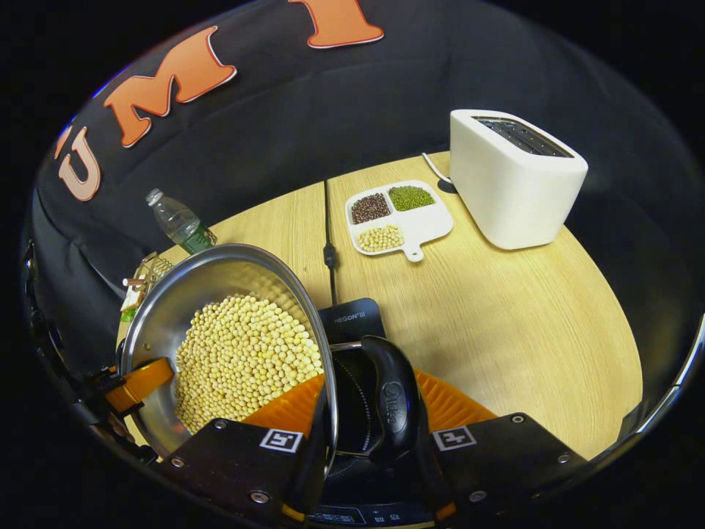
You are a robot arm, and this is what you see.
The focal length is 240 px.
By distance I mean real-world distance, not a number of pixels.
Between pixel (410, 394) and pixel (410, 402), how far is it? Answer: 0.4cm.
Which of these is closer to the viewer: pixel (555, 286) or pixel (312, 423)? Answer: Pixel (312, 423).
Estimate how far from the lens pixel (545, 186) is. Answer: 15.7cm.
How far does the camera sit from pixel (410, 402)? Answer: 8.8cm.
From where the camera sits, does pixel (497, 280) lie nearer than pixel (410, 394)? Answer: Nope.
What's the range from the camera to pixel (471, 367)? Answer: 17.7cm.
What's the 3D distance pixel (497, 280) to pixel (471, 367)? Answer: 11.1cm.
